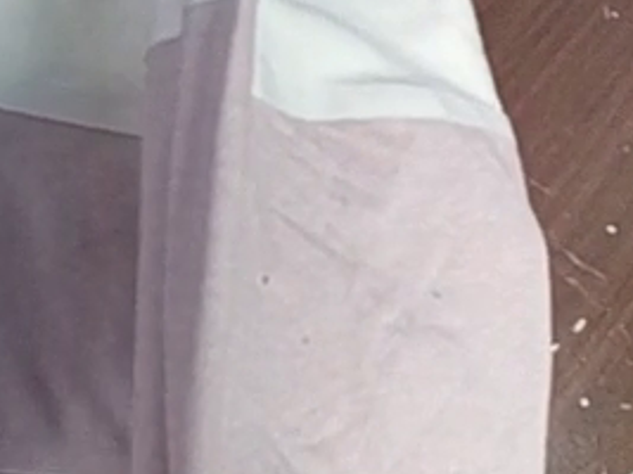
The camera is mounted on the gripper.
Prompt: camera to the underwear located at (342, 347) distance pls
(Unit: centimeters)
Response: 19.7 centimeters

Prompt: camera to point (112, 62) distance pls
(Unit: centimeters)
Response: 19.7 centimeters

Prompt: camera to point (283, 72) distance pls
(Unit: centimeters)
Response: 20.6 centimeters

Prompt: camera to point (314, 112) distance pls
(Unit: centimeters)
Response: 20.8 centimeters

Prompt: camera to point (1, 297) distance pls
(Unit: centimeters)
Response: 17.5 centimeters

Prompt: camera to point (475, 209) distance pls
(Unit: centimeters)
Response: 22.2 centimeters

